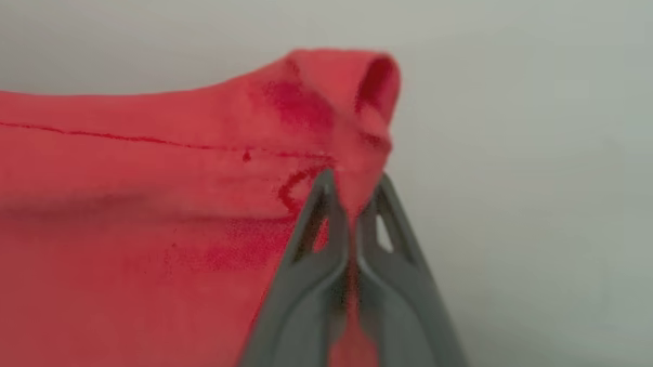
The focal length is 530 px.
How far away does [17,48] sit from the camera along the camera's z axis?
30.8 centimetres

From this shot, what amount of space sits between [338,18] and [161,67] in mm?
107

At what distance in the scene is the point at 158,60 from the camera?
29.0cm

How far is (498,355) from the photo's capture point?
0.405m

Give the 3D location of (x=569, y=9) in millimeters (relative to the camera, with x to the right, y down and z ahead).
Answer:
(105, -76, 221)

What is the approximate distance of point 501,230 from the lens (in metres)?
0.319

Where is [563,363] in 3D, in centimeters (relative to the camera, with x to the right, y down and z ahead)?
(17.6, 13.3, 39.3)

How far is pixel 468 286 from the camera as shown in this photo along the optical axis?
360 millimetres

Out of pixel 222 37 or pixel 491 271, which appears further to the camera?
pixel 491 271

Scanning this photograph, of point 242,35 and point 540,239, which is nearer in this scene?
point 242,35

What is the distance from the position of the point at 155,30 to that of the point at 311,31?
86 millimetres

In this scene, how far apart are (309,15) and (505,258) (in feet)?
0.640

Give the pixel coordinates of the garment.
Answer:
[11, 224]

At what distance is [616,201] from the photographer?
28.5 cm

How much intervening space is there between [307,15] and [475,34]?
0.081 meters

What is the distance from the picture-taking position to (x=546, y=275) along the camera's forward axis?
1.103ft

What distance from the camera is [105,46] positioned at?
11.52 inches
